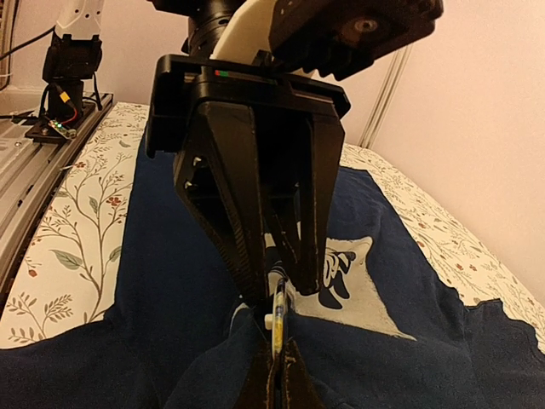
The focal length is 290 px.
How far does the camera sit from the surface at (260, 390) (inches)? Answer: 2.5 inches
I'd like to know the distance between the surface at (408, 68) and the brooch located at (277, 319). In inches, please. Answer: 33.4 inches
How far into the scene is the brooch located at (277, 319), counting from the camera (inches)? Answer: 3.6 inches
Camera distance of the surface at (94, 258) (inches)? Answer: 7.8 inches
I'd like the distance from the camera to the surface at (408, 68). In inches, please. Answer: 28.1 inches
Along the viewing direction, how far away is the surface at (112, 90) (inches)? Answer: 22.7 inches
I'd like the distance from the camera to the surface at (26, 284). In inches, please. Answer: 5.9 inches
